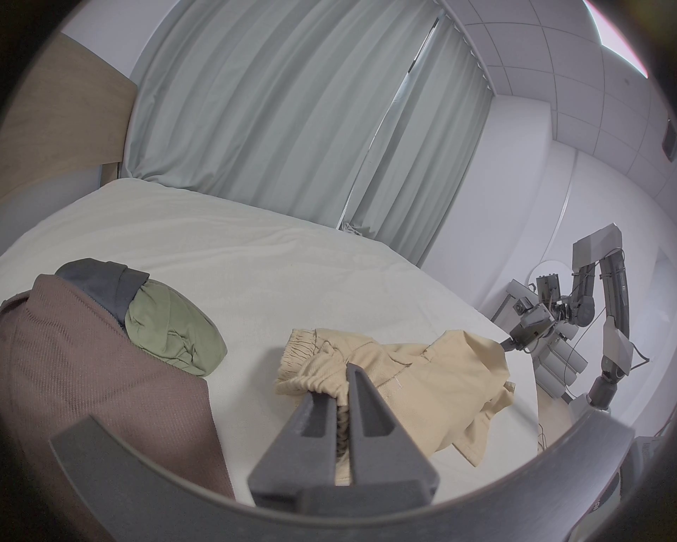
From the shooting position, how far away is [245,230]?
57.5cm

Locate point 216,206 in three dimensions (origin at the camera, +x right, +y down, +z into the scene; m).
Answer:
(-0.534, -0.285, 0.689)

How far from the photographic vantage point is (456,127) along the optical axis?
52.35 inches

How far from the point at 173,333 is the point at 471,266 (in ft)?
8.03

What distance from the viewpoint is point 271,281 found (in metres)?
0.38

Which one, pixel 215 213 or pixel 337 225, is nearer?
pixel 215 213

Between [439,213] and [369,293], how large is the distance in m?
1.85

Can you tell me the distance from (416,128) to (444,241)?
1339 mm

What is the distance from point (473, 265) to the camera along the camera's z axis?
1.85m

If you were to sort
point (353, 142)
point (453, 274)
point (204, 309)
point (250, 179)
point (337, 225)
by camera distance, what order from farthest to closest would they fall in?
point (453, 274), point (337, 225), point (353, 142), point (250, 179), point (204, 309)

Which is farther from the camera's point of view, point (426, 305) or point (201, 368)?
point (426, 305)

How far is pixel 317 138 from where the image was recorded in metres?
0.95

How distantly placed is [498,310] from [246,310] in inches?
102.77

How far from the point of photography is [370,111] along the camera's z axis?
3.227ft

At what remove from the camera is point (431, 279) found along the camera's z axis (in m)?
1.17

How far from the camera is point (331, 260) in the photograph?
65.5 centimetres

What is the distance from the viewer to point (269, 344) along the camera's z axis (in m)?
0.24

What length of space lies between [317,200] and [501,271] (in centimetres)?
216.2

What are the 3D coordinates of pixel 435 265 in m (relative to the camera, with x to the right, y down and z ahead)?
(1.205, -0.078, 2.108)

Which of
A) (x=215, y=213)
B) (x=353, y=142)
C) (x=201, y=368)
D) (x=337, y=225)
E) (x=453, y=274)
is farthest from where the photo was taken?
(x=453, y=274)

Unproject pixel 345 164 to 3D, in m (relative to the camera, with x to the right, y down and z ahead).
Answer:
(0.053, -0.725, 1.137)

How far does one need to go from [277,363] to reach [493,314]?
8.349ft

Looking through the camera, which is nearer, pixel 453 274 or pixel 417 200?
pixel 417 200
